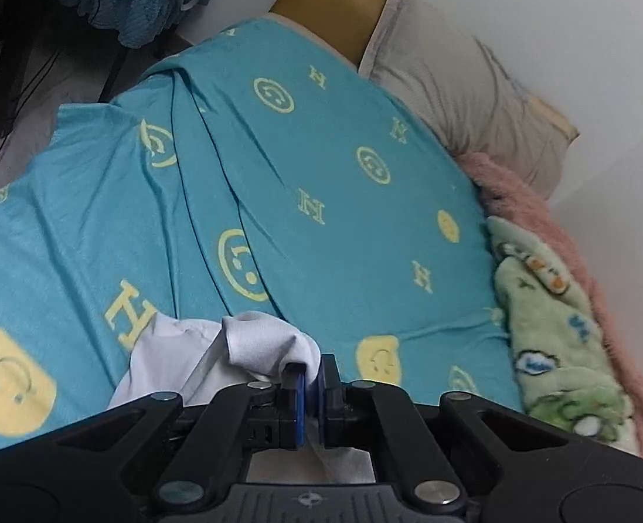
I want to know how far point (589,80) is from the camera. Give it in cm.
It's roughly 105.1 centimeters from the lens.
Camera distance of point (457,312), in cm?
Looks like 65.1 centimeters.
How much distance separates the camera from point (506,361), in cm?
That's 68.5 centimeters.
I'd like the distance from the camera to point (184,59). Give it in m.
Estimated at 0.545 meters.
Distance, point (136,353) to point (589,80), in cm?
The distance is about 135.1 centimeters.
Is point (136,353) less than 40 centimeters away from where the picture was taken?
Yes
